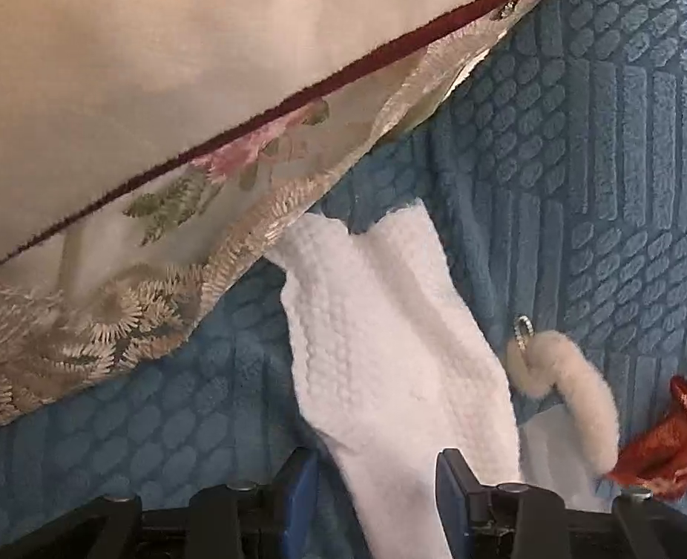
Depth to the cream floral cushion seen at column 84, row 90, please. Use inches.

Looks like 2.5 in.

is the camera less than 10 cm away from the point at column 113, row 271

no

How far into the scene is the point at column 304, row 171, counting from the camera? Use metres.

I'd estimate 0.160 m.

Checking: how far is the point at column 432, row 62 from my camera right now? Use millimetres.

The depth is 162 mm.

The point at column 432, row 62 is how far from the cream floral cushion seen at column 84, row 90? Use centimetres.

About 12.2 cm, straight-line.

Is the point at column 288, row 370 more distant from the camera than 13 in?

no

